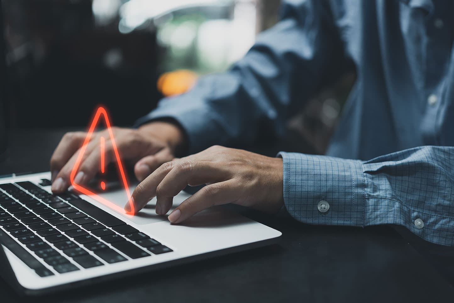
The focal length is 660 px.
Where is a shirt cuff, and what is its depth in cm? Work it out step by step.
Location: (324, 188)
Edge pixels: (277, 155), (363, 206)
Span in the image = √((363 - 277)² + (206 - 155)²) = 100 px
Physical span ≈ 9.9 cm
Distance from the camera = focal length × physical span / span in the image = 660 × 9.9 / 100 = 65.3 cm
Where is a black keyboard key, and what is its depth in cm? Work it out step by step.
Location: (96, 213)
Edge pixels: (71, 200), (121, 224)
Span in the image = √((121 - 71)² + (224 - 200)²) = 55 px
Physical span ≈ 5.2 cm
Distance from the camera = focal length × physical span / span in the image = 660 × 5.2 / 55 = 62.4 cm
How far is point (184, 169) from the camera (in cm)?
61.7
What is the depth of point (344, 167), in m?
0.67
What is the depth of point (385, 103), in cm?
93.0
